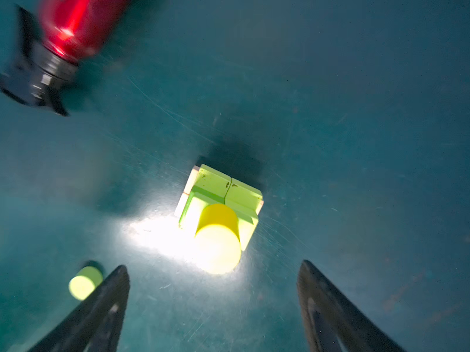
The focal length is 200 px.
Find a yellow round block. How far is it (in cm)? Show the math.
Location: (216, 238)
Edges: (195, 240), (238, 237)
Size in pixels = sqrt((238 - 195)^2 + (240 - 237)^2) = 43 px
Physical size: about 2.6 cm
Distance from the camera = focal length * physical size / size in pixels = 200 * 2.6 / 43 = 12.1 cm
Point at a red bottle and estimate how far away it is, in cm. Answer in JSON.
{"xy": [77, 22], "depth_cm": 14.9}
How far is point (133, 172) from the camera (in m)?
0.210
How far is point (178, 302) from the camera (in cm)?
23.6
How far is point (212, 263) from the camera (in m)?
0.123
